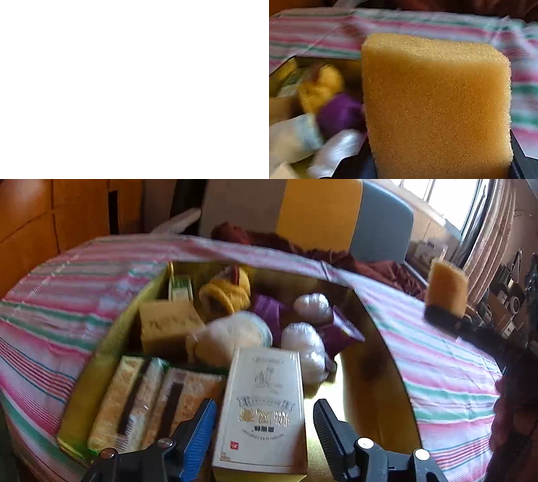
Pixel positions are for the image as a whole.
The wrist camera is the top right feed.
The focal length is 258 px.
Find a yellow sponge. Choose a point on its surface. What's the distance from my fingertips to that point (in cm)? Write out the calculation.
Where the fingertips would meet: at (441, 138), depth ≈ 12.9 cm
Yellow sponge: at (437, 122), depth ≈ 8.5 cm
Forward = object depth - fingertip depth = 8.5 - 12.9 = -4.4 cm
Right of the fingertips ≈ -0.2 cm
Down from the fingertips ≈ -1.8 cm
Straight-line distance = √(forward² + right² + down²) = √((-4.4)² + (-0.2)² + (-1.8)²) = 4.8 cm
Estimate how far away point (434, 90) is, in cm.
8.4
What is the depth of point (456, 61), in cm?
8.4
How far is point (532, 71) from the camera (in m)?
0.313
